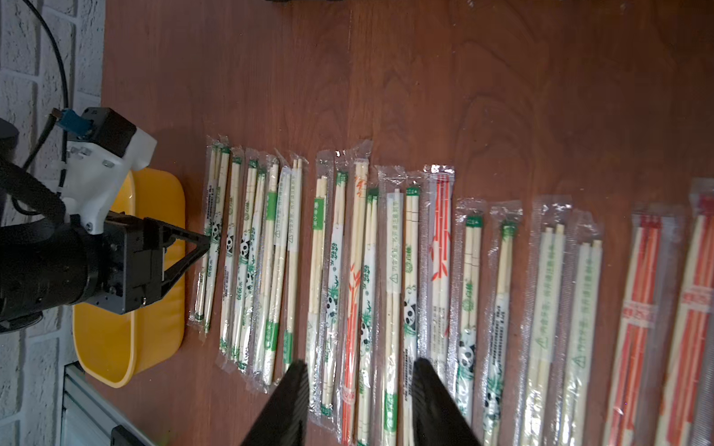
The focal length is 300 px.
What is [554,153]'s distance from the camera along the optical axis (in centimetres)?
18.1

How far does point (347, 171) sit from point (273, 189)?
3.37 inches

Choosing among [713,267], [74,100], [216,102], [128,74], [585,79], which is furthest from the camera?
[74,100]

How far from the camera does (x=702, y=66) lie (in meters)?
0.15

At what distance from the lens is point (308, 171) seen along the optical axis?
28.0cm

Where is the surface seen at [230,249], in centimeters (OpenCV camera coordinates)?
(-13.7, 2.6, 33.4)

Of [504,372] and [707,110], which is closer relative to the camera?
[707,110]

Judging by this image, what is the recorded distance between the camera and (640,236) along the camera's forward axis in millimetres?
159

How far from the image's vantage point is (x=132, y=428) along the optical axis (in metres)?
0.46

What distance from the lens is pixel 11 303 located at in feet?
0.70

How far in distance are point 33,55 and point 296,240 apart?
64.0 centimetres

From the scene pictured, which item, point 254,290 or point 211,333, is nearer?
point 254,290

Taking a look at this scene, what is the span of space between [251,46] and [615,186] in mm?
337

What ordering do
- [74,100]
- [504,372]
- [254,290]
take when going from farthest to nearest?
[74,100] > [254,290] > [504,372]

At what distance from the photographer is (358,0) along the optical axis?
249 millimetres

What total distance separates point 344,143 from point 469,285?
14.7 cm

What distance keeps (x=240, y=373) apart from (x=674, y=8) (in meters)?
0.43

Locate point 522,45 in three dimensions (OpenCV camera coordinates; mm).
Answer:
(108, -108, 187)

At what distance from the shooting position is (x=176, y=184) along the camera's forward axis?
0.37 metres

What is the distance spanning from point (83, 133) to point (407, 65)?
0.879 feet

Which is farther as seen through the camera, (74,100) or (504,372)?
(74,100)

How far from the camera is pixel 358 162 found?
0.25m

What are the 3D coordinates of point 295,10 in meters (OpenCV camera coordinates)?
(-0.058, -0.192, 0.285)
